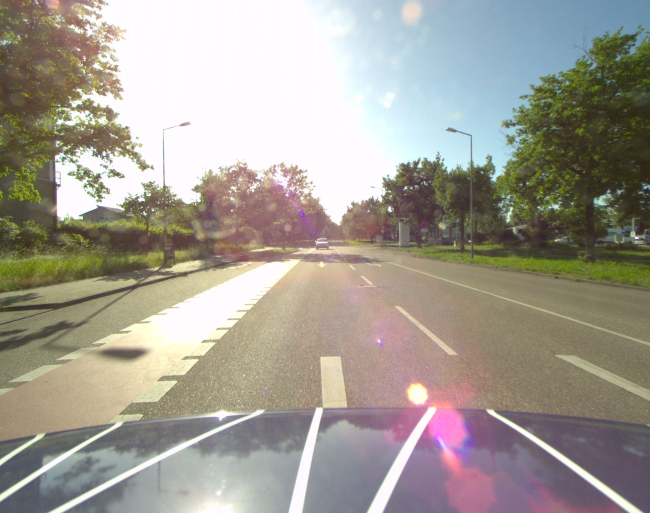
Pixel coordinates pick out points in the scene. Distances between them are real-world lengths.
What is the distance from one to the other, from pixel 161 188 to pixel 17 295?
1430 centimetres

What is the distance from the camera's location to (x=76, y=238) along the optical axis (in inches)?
973

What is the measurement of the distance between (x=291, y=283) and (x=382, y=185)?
3093cm

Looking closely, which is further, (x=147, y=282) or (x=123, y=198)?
(x=123, y=198)

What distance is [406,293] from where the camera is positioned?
32.5 feet

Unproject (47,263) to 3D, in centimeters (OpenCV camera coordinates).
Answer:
(-1194, 30, 1417)

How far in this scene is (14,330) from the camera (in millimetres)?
6896

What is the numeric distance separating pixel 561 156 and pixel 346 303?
1137 cm

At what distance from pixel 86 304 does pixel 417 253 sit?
26.2 meters

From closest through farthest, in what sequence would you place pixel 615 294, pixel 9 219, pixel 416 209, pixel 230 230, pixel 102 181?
pixel 615 294
pixel 102 181
pixel 9 219
pixel 416 209
pixel 230 230

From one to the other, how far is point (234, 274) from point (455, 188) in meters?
19.7

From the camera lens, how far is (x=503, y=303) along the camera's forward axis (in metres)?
8.59

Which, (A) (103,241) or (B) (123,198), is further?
(A) (103,241)

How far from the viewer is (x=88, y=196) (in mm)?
15471

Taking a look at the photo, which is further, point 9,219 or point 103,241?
point 103,241

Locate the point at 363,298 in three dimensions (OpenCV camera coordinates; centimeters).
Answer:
(105, 113, 920)

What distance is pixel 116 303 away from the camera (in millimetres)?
9521

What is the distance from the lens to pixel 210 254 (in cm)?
2845

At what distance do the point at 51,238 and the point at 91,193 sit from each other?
13255mm

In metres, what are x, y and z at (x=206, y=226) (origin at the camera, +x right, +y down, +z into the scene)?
(-12.26, -3.10, 34.18)

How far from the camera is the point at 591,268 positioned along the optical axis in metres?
14.4

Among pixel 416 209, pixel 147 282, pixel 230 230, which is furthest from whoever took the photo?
pixel 230 230

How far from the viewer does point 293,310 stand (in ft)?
25.9
